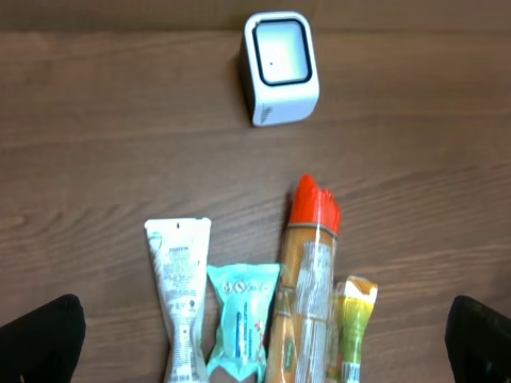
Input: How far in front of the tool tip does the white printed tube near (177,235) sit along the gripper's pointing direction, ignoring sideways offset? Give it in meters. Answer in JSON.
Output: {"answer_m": 0.272}
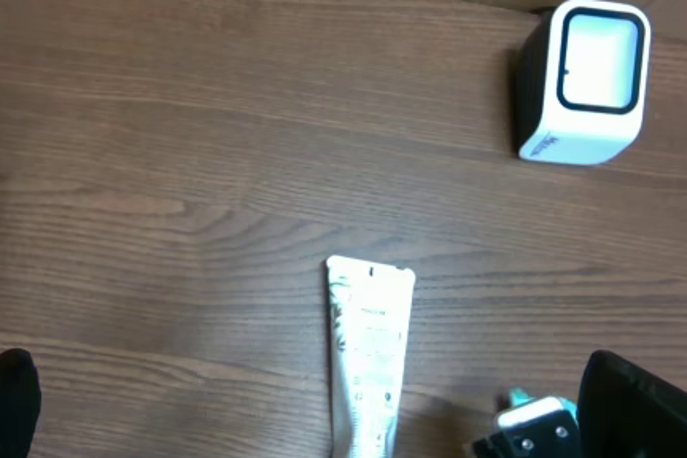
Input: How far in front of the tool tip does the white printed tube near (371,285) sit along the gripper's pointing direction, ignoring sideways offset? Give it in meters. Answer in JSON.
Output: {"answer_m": 0.276}
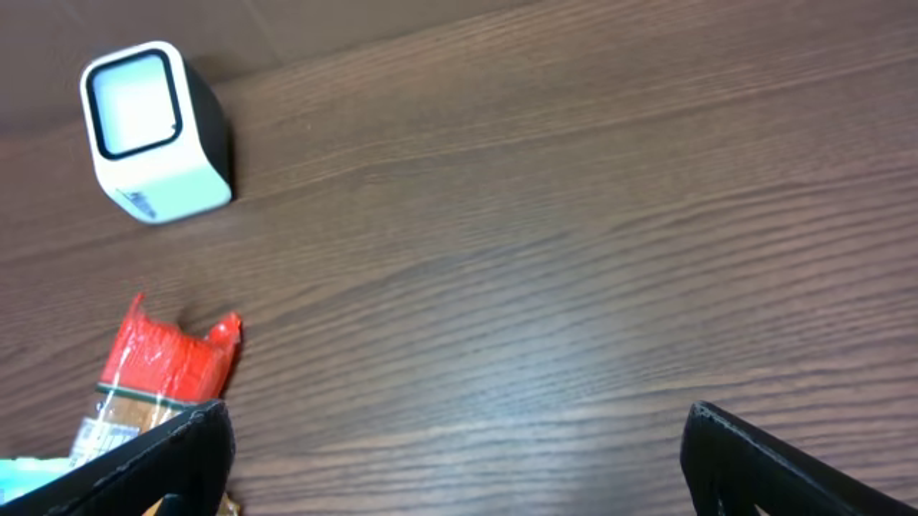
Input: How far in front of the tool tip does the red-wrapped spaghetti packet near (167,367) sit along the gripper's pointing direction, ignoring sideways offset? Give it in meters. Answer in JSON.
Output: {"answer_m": 0.172}
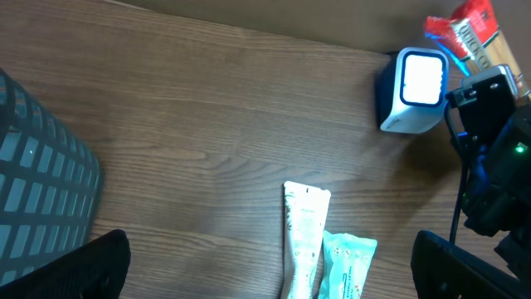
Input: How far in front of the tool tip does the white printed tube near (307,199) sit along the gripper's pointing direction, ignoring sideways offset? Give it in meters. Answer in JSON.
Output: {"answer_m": 0.271}
